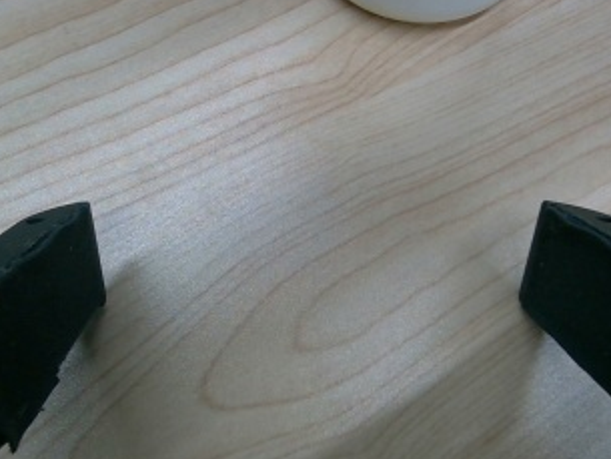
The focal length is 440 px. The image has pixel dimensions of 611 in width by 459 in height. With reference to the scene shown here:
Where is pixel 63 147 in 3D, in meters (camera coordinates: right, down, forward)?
(-0.062, -0.021, 0.108)

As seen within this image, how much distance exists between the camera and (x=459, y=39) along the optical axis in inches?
5.08

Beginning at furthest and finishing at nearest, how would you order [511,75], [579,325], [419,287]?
[511,75] → [419,287] → [579,325]

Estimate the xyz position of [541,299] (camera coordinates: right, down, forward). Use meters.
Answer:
(0.046, 0.014, 0.087)

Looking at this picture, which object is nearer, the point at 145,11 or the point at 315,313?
the point at 315,313

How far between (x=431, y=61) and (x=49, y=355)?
0.387ft

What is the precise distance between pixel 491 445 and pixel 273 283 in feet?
0.181

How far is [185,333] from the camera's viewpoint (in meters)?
0.093

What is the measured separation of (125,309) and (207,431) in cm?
3.2

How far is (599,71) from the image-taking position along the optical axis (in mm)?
128

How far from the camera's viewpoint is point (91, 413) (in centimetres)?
8.6

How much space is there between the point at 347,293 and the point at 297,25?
0.081 m

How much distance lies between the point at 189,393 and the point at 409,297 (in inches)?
2.05

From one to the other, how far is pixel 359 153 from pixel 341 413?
0.204 ft

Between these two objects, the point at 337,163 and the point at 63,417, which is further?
the point at 337,163

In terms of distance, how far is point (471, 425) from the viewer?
90mm

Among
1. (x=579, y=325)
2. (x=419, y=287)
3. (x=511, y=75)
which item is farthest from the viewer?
(x=511, y=75)

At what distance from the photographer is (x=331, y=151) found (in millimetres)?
112

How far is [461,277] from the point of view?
0.102 metres

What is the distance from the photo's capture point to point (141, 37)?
122 mm

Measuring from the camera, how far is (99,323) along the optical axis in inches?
3.64

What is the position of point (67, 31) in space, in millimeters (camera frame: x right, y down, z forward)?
(-69, -57, 121)

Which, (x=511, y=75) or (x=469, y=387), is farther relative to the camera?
(x=511, y=75)
